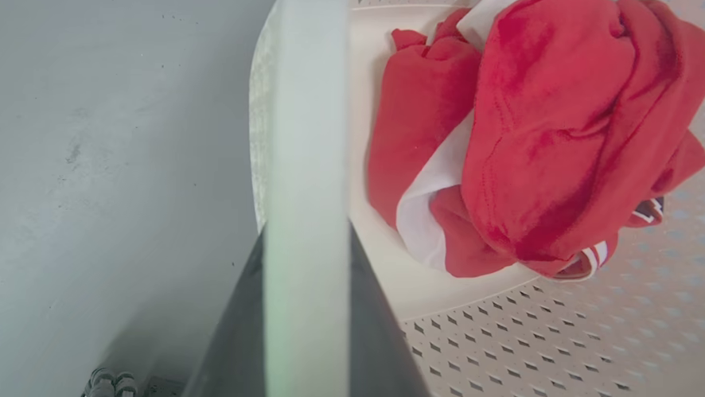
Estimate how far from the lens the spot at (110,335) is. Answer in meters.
0.416 m.
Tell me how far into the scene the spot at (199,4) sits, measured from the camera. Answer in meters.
0.382 m.
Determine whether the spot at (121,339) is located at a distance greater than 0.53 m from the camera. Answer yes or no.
No.
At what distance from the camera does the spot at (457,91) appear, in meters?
0.231 m.
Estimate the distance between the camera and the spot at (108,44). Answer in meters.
0.360 m.
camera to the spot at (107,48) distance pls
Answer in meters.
0.360 m.
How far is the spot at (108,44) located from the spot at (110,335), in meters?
0.313 m.
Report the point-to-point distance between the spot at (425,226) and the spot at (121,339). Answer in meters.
0.378 m.
